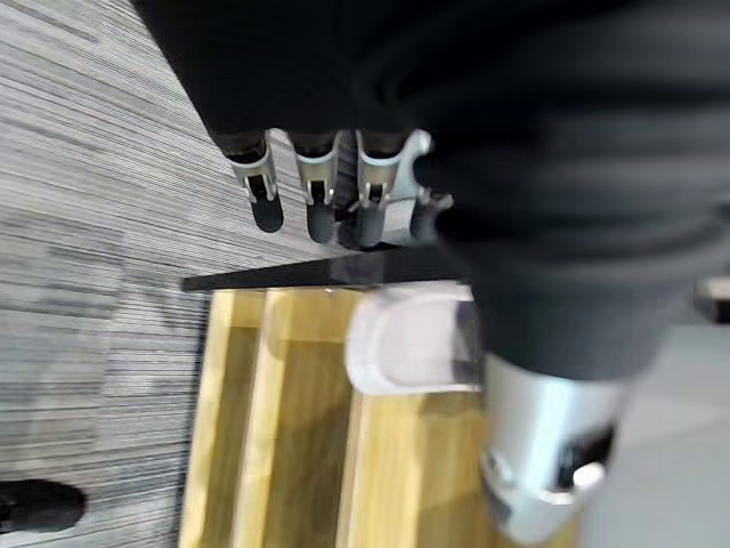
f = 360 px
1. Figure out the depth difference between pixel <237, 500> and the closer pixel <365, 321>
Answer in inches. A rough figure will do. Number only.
6
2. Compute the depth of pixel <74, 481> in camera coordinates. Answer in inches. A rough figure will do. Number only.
21
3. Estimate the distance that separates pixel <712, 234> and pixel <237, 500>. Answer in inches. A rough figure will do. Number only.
19
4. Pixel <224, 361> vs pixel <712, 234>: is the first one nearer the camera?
no
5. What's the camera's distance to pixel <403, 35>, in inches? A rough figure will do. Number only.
2
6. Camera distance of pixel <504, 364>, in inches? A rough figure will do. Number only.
4
